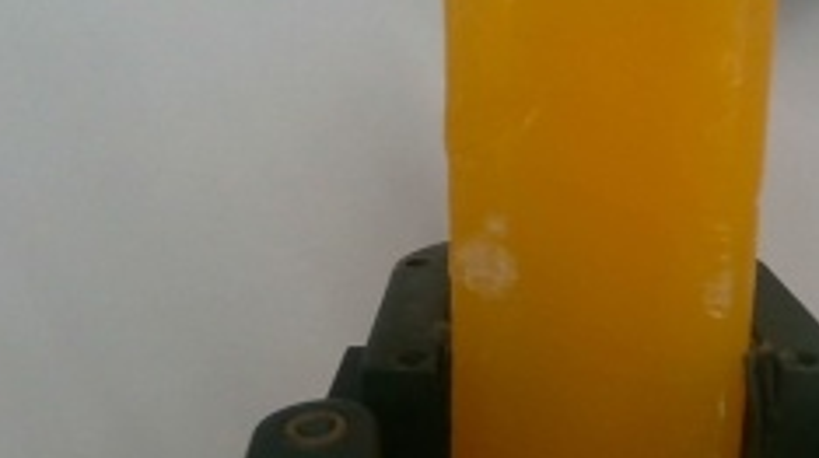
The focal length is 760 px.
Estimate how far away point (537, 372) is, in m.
0.077
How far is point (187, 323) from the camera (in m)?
0.202
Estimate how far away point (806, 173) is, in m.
0.209
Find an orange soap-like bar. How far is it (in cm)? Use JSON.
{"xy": [610, 19], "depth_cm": 6.9}
